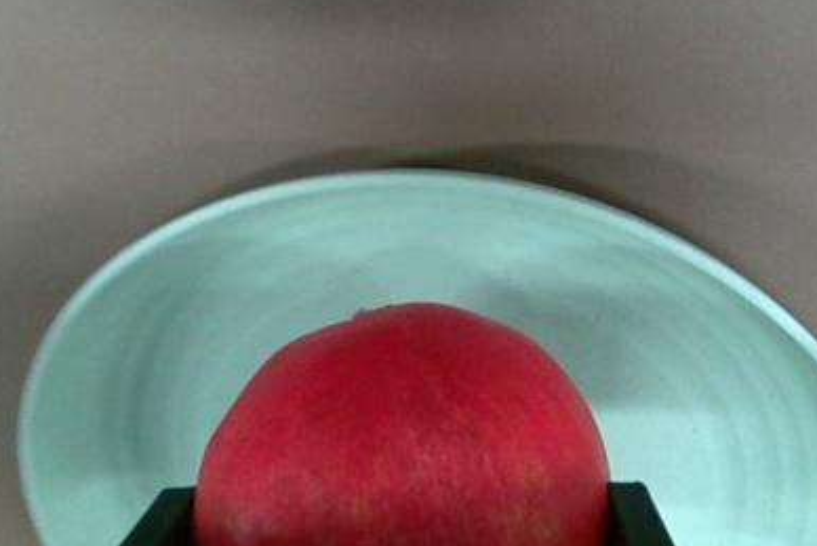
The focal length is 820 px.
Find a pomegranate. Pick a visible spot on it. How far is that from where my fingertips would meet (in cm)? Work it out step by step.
Where the fingertips would meet: at (408, 542), depth ≈ 16.4 cm
Pomegranate: at (405, 517), depth ≈ 11.8 cm
Forward = object depth − fingertip depth = 11.8 − 16.4 = -4.6 cm
Right of the fingertips ≈ 0.3 cm
Down from the fingertips ≈ -2.0 cm
Total distance = √(forward² + right² + down²) = √((-4.6)² + 0.3² + (-2.0)²) = 5.0 cm
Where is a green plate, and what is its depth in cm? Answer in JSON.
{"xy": [731, 372], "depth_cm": 19.0}
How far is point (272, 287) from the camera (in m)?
0.196
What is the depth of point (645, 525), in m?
0.139
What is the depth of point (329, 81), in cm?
18.0
